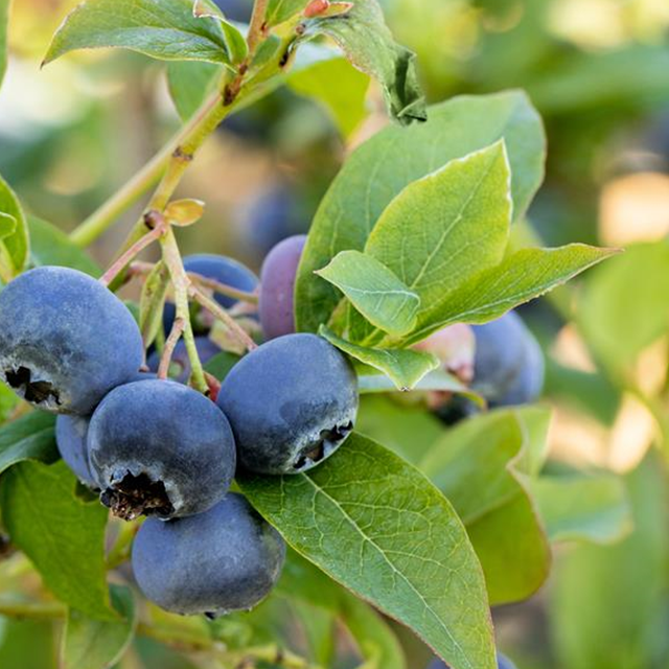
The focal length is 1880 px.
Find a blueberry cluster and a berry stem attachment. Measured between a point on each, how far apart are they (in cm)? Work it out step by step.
Blueberry cluster: pixel (178, 421), depth ≈ 17.3 cm
Berry stem attachment: pixel (223, 317), depth ≈ 18.9 cm
Difference across the image ≈ 1.1 cm
Depth difference = 18.9 - 17.3 = 1.6 cm
Distance = √(difference across the image² + depth difference²) = √(1.1² + 1.6²) = 1.9 cm
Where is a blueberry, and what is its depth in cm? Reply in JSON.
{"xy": [61, 340], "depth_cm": 17.5}
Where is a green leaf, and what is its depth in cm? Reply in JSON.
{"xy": [396, 174], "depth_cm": 20.9}
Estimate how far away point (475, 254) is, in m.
0.192
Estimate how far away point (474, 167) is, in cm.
19.2
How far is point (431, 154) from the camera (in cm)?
21.2
